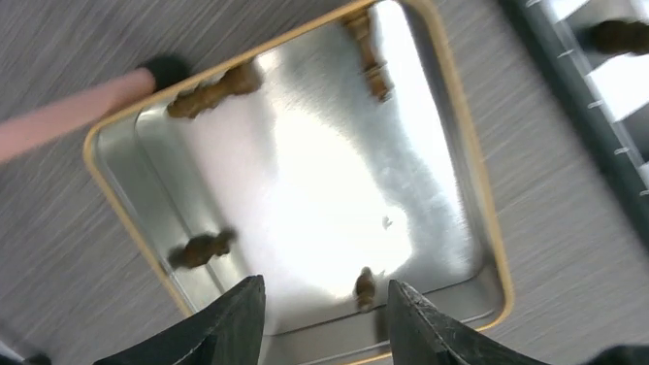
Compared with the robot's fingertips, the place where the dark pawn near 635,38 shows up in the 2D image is higher.
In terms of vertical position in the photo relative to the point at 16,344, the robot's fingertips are further up.
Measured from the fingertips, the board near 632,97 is 0.20 m away.
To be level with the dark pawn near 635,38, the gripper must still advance 0.10 m.
